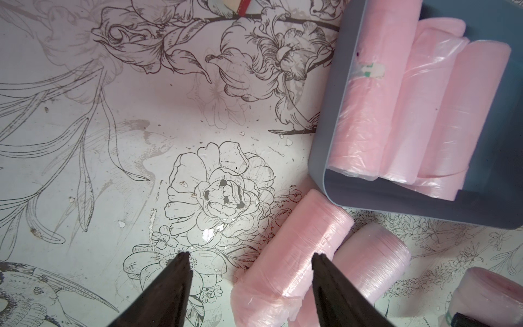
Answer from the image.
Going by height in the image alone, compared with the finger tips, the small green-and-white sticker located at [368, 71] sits higher.
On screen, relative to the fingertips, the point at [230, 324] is lower.
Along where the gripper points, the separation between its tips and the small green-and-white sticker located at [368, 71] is 0.09 m.
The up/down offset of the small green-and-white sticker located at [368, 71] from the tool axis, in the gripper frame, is 0.08 m up.
